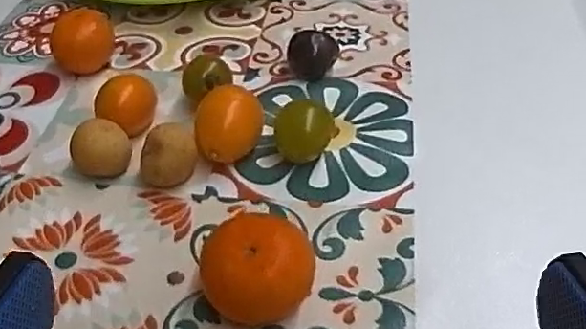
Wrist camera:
Teleop here, how wide is the orange @ (252, 260) so I can set the jaws?
Answer: 40 millimeters.
Estimate depth: the orange @ (252, 260).
Answer: 190 millimeters.
